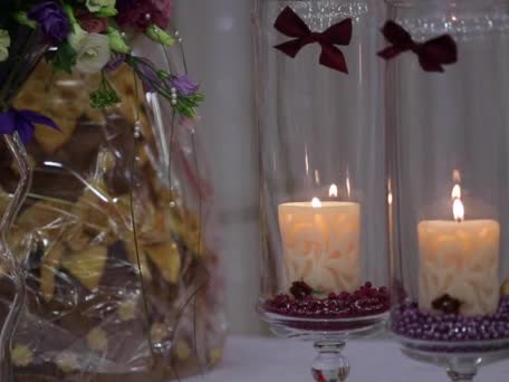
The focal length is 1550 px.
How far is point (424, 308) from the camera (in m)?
1.199
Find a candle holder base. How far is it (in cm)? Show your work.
Position in the image: (324, 326)
Edge pixels: (261, 317), (384, 327)
Apparent size = √((384 - 261)² + (327 - 317)²) = 123 px
True size ≈ 10.5 cm
Distance from the camera = focal length × true size / apparent size = 1550 × 10.5 / 123 = 132.3 cm
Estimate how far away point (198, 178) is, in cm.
162.7
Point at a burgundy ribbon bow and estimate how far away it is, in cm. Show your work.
Position in the image: (310, 37)
Edge pixels: (276, 25), (346, 45)
Apparent size = √((346 - 276)² + (45 - 25)²) = 73 px
True size ≈ 6.3 cm
Distance from the camera = focal length × true size / apparent size = 1550 × 6.3 / 73 = 133.8 cm
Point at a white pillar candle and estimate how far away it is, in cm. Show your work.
Position in the image: (460, 263)
Edge pixels: (455, 199), (471, 315)
Apparent size = √((471 - 455)² + (315 - 199)²) = 117 px
True size ≈ 9.0 cm
Distance from the camera = focal length × true size / apparent size = 1550 × 9.0 / 117 = 119.2 cm
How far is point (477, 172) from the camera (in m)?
1.189
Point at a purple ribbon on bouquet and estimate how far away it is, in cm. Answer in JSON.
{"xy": [19, 123], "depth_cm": 133.6}
